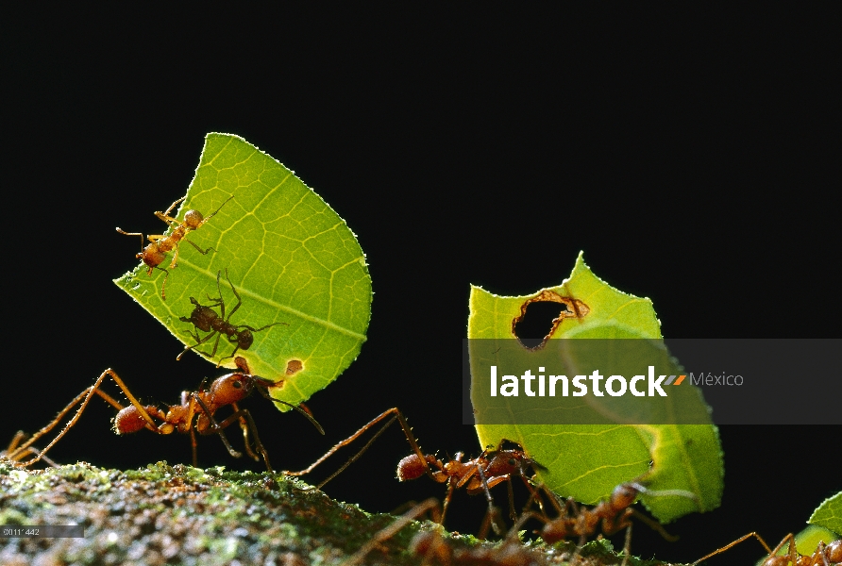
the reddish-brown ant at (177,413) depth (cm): 7.1
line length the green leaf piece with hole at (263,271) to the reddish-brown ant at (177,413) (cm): 1.2
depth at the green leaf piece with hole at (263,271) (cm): 6.4
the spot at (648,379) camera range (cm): 6.0
